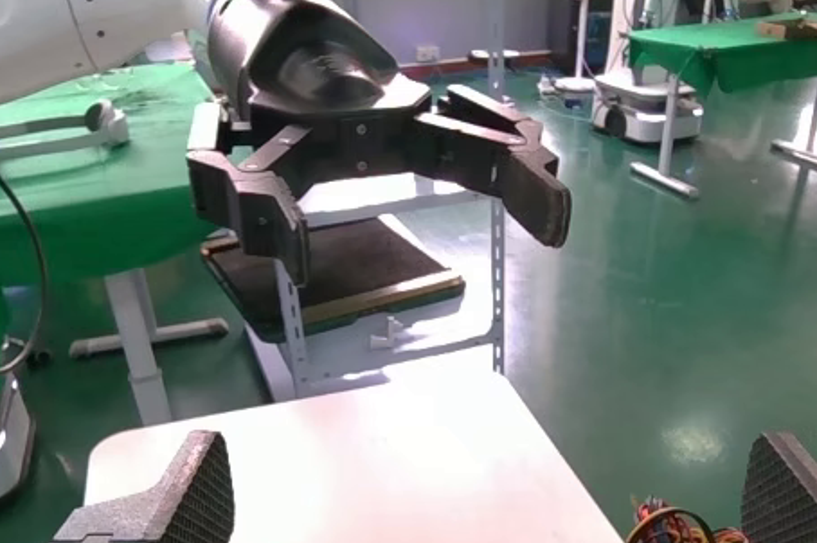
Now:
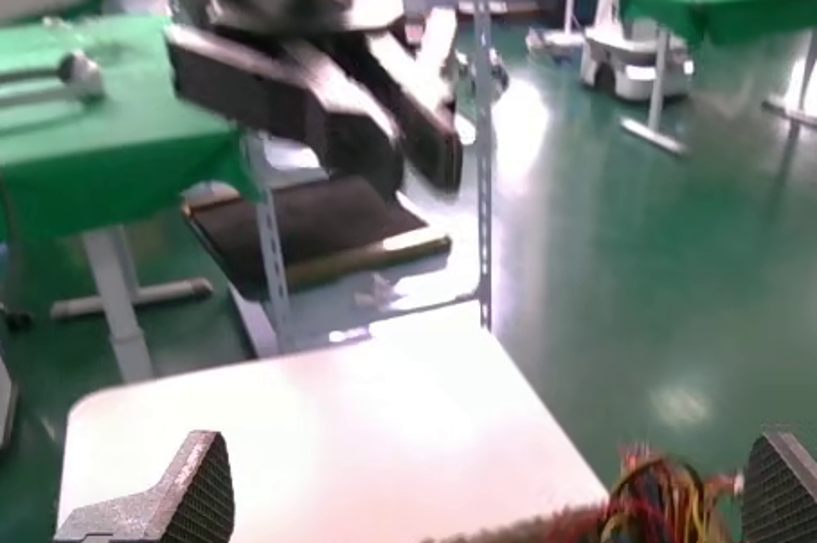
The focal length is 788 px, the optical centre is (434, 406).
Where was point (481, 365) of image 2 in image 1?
[494, 410]
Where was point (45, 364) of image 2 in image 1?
[64, 402]
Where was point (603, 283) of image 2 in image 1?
[615, 323]
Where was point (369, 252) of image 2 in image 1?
[384, 294]
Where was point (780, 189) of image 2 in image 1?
[790, 231]
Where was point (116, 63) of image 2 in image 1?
[141, 112]
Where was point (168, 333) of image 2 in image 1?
[185, 371]
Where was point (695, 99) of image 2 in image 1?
[705, 142]
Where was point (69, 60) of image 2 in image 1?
[96, 109]
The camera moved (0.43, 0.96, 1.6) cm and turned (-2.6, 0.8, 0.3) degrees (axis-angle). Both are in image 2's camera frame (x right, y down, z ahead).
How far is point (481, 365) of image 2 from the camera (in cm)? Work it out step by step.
Match in image 1: (494, 410)
Lens distortion: small
With the camera's turn undone = (494, 410) rotated by (2.6, -0.8, -0.3) degrees = (483, 374)
Parallax in y = 374 - 365 = 9 px, too small to triangulate
Depth by eye ≈ 103.1 cm
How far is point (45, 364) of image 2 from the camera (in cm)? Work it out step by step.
Match in image 1: (64, 402)
Lens distortion: small
With the camera's turn undone = (64, 402) rotated by (2.6, -0.8, -0.3) degrees = (50, 368)
Parallax in x = 50 - 45 = 5 px, too small to triangulate
Depth by eye ≈ 237.5 cm
